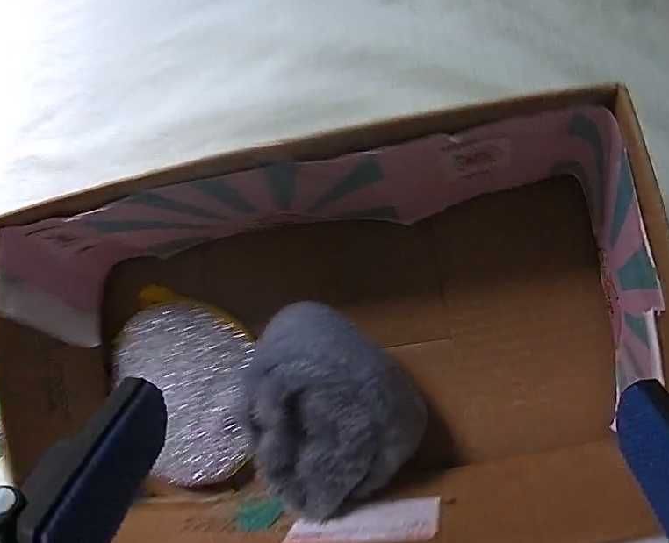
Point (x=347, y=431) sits 20.8 centimetres from the camera.
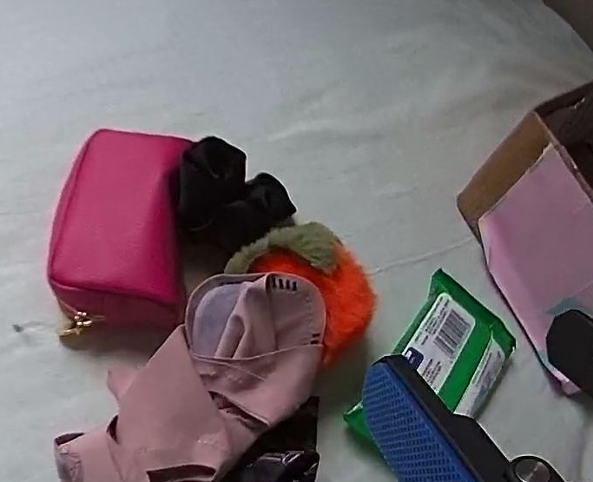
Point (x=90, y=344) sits 24.8 centimetres from the camera.
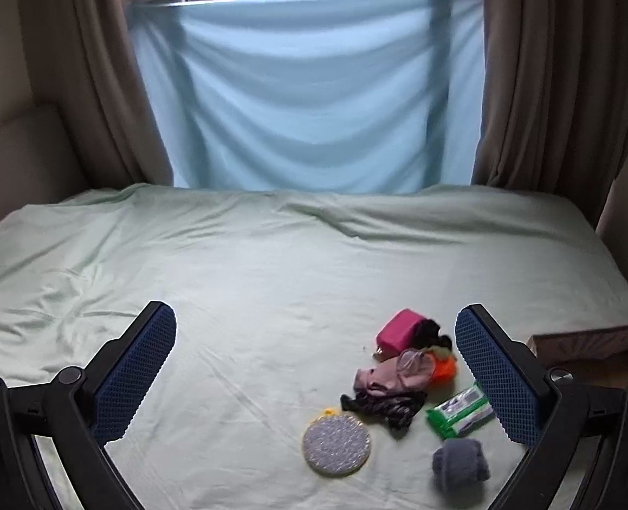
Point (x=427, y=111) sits 102.3 centimetres from the camera.
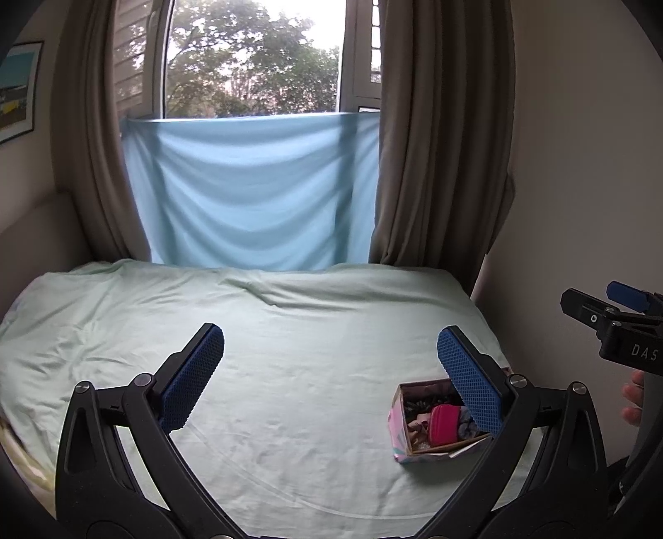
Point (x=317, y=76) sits 89.4 centimetres from the camera.
